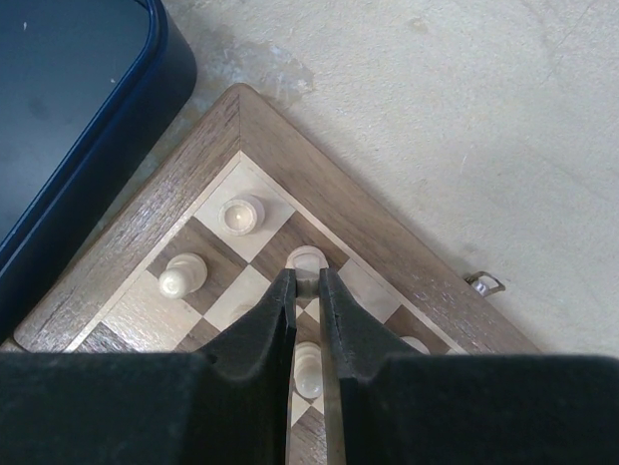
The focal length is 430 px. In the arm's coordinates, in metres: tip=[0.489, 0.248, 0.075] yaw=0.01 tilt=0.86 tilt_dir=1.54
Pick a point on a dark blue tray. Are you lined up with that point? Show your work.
Dark blue tray: pixel (38, 75)
Going straight down, the gripper lands at: (302, 259)
Gap right in the picture ≈ -0.118 m
Gap up in the picture ≈ 0.084 m
Picture right, in the arm's axes = (cos(yaw), sin(yaw)) = (cos(0.01), sin(0.01)) = (1.000, 0.010)
Picture up, in the arm's axes = (-sin(yaw), cos(yaw)) = (-0.010, 1.000)
Move = gap right × picture right + gap up × picture up = -0.118 × (1.000, 0.010) + 0.084 × (-0.010, 1.000) = (-0.119, 0.083) m
Target = tip + move = (0.489, 0.248) + (-0.119, 0.083) = (0.370, 0.331) m
Distance to move = √((-0.119)² + 0.083²) = 0.145 m
Lined up (within 0.02 m)? 0.145 ≥ 0.02, so no
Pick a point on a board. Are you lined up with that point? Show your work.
Board: pixel (106, 312)
Going straight down, the gripper lands at: (302, 259)
Gap right in the picture ≈ -0.082 m
Gap up in the picture ≈ -0.019 m
Picture right, in the arm's axes = (cos(yaw), sin(yaw)) = (cos(0.01), sin(0.01)) = (1.000, 0.010)
Picture up, in the arm's axes = (-sin(yaw), cos(yaw)) = (-0.010, 1.000)
Move = gap right × picture right + gap up × picture up = -0.082 × (1.000, 0.010) + (-0.019) × (-0.010, 1.000) = (-0.082, -0.020) m
Target = tip + move = (0.489, 0.248) + (-0.082, -0.020) = (0.407, 0.228) m
Distance to move = √((-0.082)² + (-0.020)²) = 0.084 m
Lined up (within 0.02 m)? 0.084 ≥ 0.02, so no
